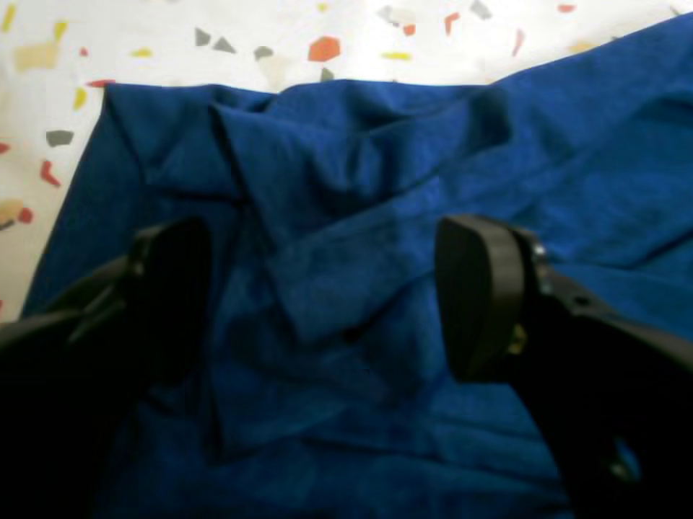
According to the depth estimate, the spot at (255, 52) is 16.7 cm from the camera.
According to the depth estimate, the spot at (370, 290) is 15.2 cm from the camera.
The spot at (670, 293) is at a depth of 16.3 cm.
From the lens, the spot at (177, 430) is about 13.5 cm away.
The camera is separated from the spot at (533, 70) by 17.4 cm.
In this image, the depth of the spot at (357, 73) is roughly 16.8 cm.
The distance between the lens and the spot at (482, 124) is 16.6 cm.
